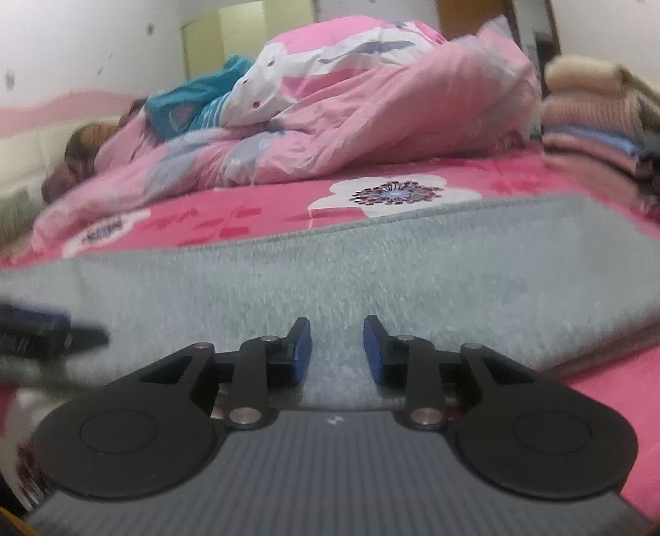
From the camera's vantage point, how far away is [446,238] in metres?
0.236

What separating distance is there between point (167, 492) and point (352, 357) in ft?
0.341

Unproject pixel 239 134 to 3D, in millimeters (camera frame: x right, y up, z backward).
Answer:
(-269, 339, -796)

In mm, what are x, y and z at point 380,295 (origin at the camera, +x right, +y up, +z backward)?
(28, -25, -185)

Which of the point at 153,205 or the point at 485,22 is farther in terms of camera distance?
the point at 485,22

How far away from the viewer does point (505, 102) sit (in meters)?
0.562

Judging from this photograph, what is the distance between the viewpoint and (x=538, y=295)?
0.150 metres

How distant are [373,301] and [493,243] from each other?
114 mm

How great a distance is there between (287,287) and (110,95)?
173.5 centimetres

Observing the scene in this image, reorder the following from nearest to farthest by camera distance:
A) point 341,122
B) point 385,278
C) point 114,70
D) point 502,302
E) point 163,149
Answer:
point 502,302
point 385,278
point 341,122
point 163,149
point 114,70

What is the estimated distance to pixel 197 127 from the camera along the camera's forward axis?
819 millimetres

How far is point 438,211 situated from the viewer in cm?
27.5

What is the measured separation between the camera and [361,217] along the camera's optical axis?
1.204ft

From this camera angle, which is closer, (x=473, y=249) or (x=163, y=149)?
(x=473, y=249)

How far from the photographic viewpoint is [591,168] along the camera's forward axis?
0.382 m

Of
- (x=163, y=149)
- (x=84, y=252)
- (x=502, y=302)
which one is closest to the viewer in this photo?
(x=502, y=302)

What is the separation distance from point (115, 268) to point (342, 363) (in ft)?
0.919

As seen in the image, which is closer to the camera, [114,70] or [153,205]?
[153,205]

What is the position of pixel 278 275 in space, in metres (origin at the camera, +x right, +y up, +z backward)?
(-0.041, -0.015, -0.225)

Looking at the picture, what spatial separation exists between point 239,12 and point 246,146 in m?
1.893

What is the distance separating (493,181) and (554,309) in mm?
384

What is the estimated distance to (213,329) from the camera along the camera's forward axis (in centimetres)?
16.8

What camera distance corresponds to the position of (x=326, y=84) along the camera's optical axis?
69.8 cm
